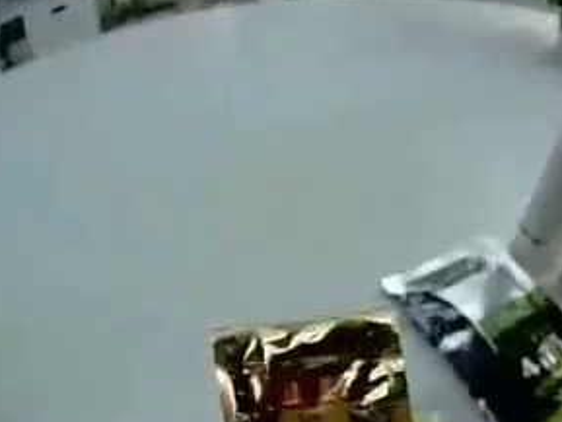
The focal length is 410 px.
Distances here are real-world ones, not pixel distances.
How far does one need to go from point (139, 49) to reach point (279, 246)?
632mm

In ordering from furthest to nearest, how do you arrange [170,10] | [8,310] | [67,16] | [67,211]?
[170,10] → [67,16] → [67,211] → [8,310]

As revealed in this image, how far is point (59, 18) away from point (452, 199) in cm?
221.9

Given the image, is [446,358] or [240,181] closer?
[446,358]

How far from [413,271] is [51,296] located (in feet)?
0.973

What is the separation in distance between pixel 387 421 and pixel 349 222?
24.4 centimetres

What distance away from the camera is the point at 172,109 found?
0.528 m

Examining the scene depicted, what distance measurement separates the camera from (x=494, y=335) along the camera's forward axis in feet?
0.836

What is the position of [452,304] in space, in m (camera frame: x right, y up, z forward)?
(0.126, -0.066, 0.278)

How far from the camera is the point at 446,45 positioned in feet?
2.481

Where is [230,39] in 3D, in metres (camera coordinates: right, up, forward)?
(-0.102, 0.339, 0.759)

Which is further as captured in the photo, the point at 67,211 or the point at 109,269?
the point at 67,211

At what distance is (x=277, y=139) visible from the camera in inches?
17.98

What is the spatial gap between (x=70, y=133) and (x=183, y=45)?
34.2 cm

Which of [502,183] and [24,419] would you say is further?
[502,183]

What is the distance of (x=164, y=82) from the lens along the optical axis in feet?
1.984

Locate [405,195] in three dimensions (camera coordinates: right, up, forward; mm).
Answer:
(118, 16, 379)

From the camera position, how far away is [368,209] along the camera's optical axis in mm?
364

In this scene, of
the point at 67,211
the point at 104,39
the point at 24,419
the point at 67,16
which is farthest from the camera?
the point at 67,16

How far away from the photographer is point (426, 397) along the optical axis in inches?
9.00

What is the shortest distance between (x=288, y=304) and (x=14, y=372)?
0.721 ft

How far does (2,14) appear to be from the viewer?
1802 mm

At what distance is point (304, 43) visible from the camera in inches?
28.51
